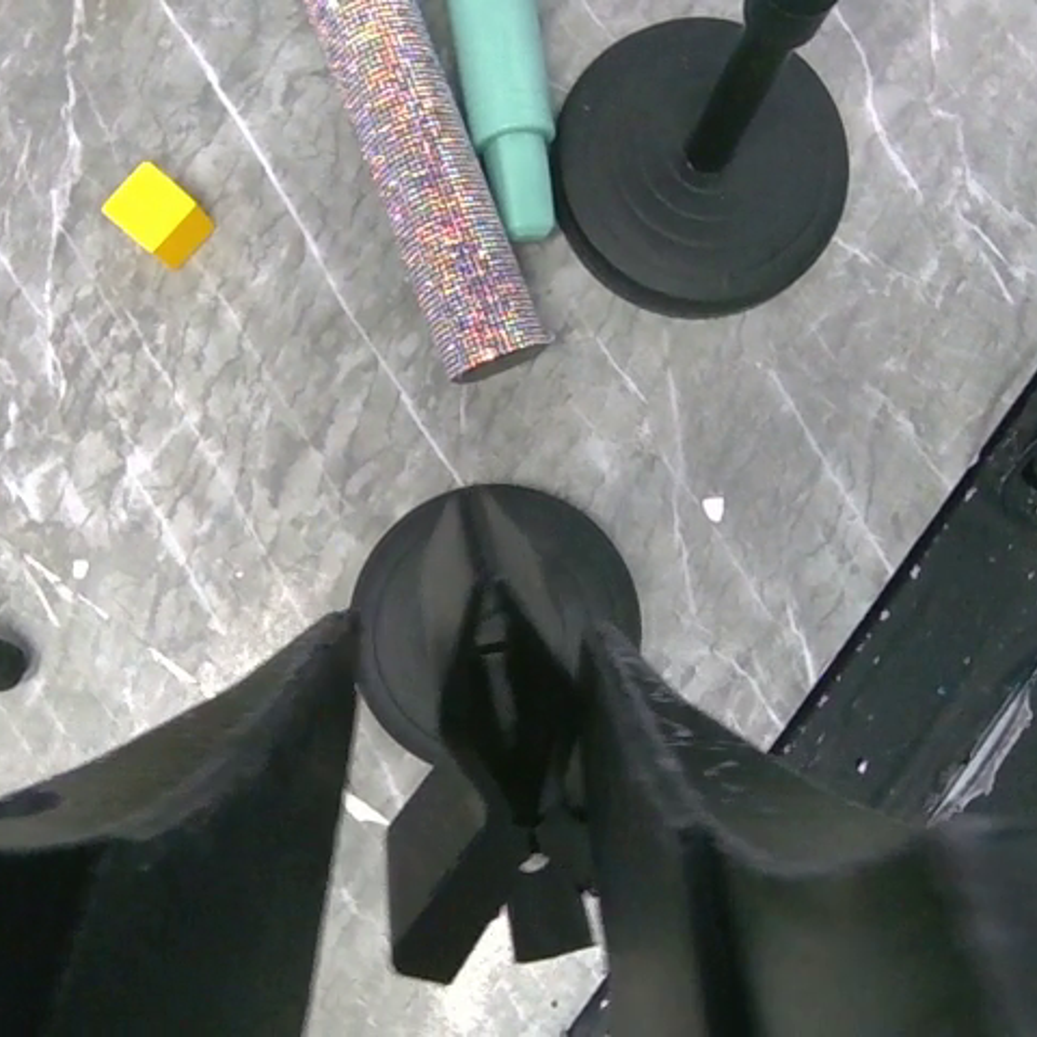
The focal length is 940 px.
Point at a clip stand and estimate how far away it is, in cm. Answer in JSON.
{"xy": [701, 182], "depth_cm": 35.0}
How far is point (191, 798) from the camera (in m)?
0.076
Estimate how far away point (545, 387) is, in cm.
36.3
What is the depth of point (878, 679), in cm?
36.2
